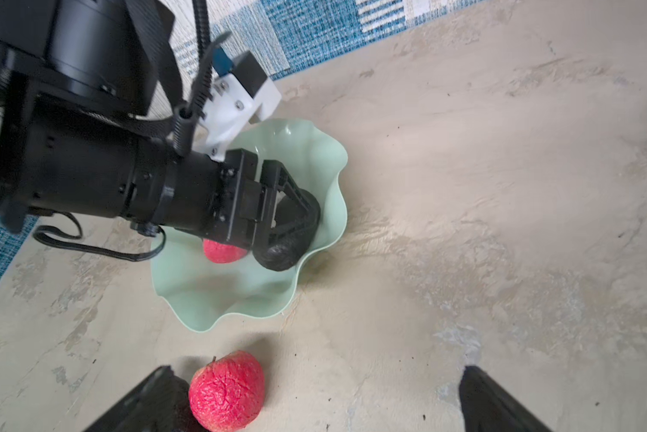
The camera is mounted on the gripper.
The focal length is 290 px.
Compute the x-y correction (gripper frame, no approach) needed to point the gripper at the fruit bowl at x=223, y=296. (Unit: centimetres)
Left: 9.3 centimetres / down: 10.9 centimetres.
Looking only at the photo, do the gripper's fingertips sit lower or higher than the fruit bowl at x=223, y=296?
Lower.
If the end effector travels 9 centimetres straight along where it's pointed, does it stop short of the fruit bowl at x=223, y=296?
Yep.
